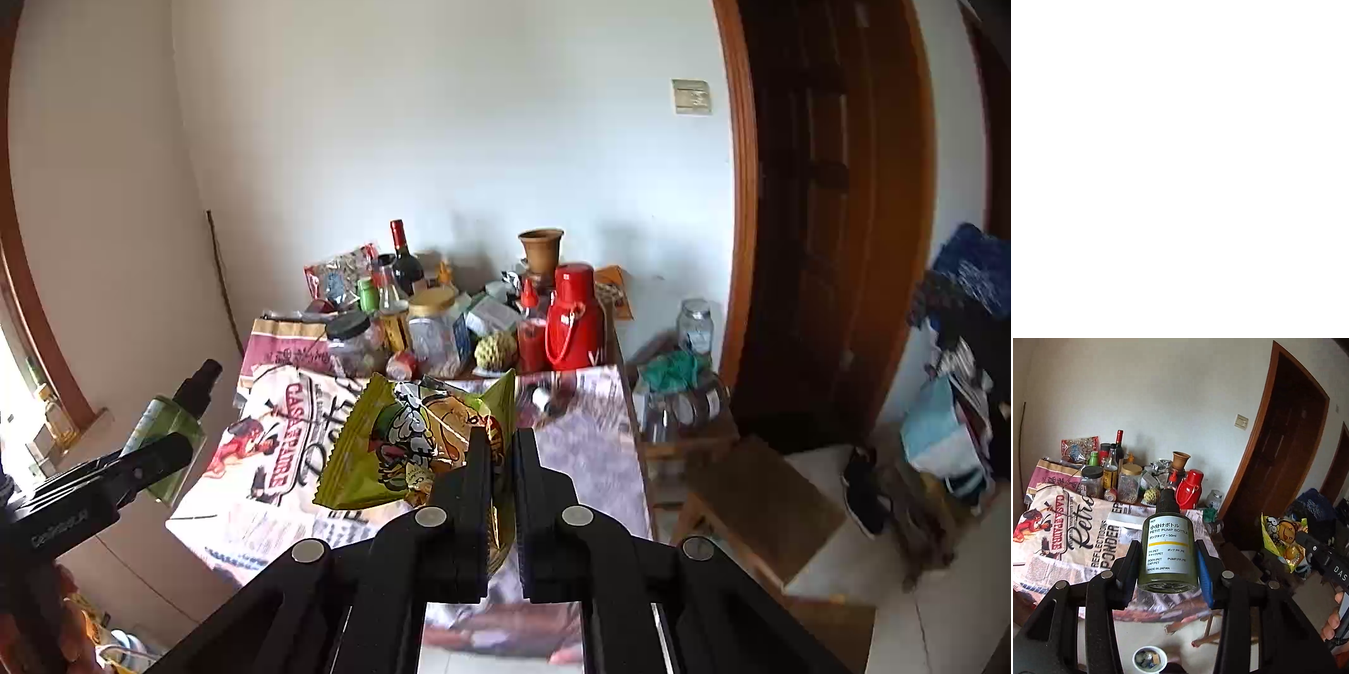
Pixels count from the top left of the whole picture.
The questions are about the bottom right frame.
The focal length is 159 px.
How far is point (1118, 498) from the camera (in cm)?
69.5
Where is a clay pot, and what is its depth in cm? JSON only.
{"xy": [1181, 460], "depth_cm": 69.7}
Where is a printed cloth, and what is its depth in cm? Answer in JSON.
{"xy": [1069, 542], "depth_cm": 43.4}
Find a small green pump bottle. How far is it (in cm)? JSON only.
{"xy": [1167, 553], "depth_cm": 9.3}
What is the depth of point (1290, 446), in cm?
121.9
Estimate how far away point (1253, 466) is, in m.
1.707
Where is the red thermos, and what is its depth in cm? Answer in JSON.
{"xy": [1189, 489], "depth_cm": 66.0}
